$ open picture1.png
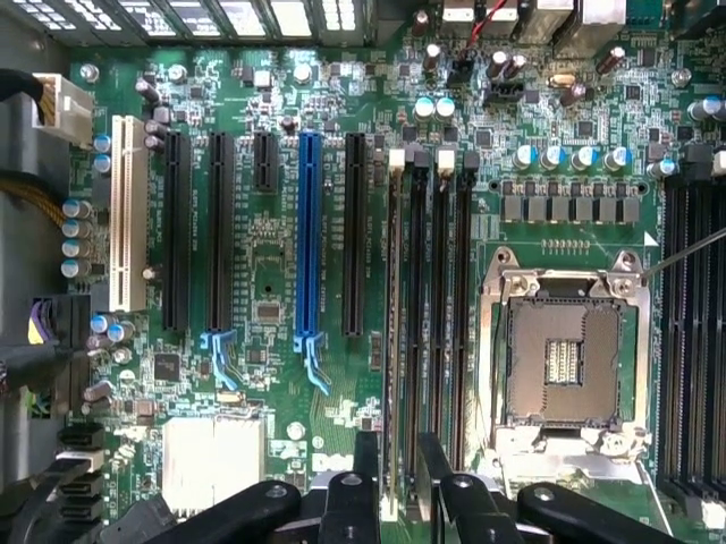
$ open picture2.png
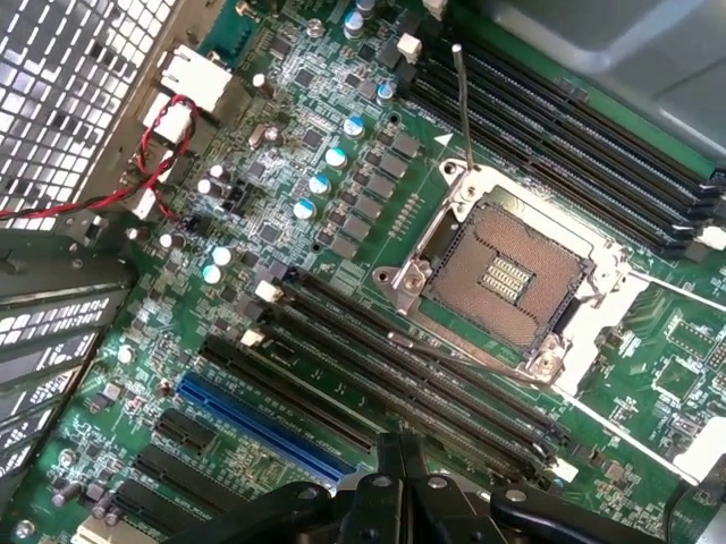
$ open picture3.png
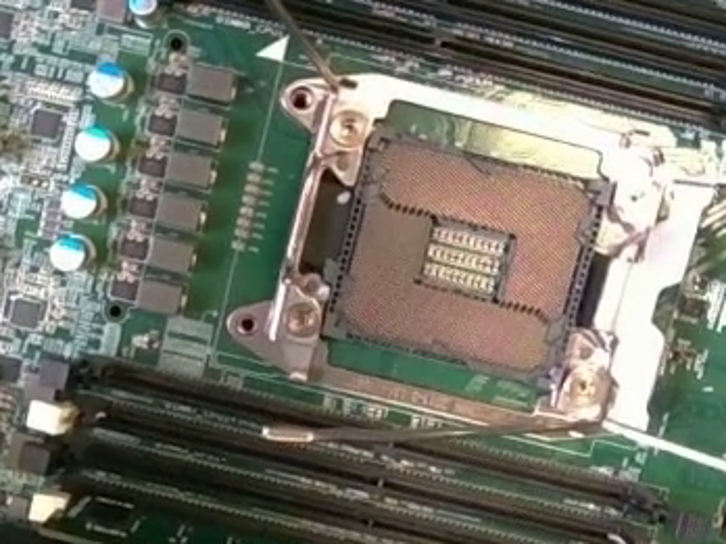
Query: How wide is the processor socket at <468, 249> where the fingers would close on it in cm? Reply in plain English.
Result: The processor socket at <468, 249> is roughly 8.6 cm across.
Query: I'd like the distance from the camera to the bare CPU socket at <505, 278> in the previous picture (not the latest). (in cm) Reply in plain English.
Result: Looking through the camera, the bare CPU socket at <505, 278> in the previous picture (not the latest) is about 20.1 cm away.
